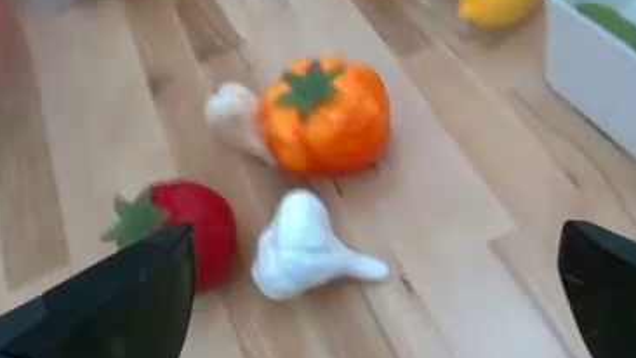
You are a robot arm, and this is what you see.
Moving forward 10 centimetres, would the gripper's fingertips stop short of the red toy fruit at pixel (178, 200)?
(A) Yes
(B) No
(A) Yes
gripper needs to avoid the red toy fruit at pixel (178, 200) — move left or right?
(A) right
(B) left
(A) right
